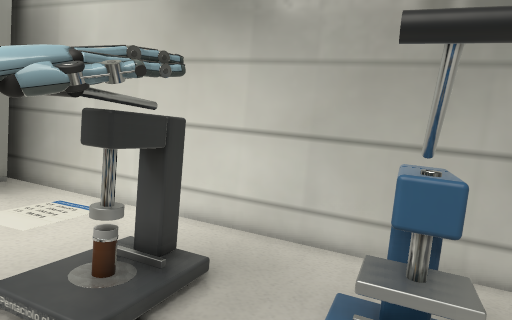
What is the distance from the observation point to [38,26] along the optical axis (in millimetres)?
998

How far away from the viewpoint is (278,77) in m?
0.714

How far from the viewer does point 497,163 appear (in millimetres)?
569

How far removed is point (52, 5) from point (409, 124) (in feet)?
3.265

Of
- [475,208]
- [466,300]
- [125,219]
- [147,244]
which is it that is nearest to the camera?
[466,300]

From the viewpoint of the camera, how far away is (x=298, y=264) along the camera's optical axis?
0.602 metres

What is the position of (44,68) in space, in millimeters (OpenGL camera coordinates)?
(-179, 77, -290)

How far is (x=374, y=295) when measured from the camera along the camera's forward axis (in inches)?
10.61

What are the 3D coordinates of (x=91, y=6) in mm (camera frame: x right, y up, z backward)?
(-437, 408, -912)

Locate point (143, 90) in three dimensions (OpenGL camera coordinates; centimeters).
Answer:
(-28.1, 17.3, -85.6)

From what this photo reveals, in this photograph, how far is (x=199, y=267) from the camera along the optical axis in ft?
1.618

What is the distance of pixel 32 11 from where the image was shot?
1.005 metres

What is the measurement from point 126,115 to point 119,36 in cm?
57.9

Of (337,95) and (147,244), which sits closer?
(147,244)

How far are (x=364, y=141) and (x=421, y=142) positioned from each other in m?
0.098

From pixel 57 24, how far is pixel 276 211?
0.813m

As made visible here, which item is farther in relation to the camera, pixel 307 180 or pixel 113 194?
pixel 307 180

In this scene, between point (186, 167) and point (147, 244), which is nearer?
point (147, 244)

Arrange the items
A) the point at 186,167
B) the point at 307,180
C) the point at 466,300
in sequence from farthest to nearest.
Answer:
the point at 186,167 > the point at 307,180 > the point at 466,300

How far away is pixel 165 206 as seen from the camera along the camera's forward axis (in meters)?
0.492

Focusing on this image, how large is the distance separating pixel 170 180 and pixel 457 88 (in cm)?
50.1

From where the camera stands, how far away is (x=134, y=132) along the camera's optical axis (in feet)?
1.372

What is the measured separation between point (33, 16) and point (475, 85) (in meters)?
1.145
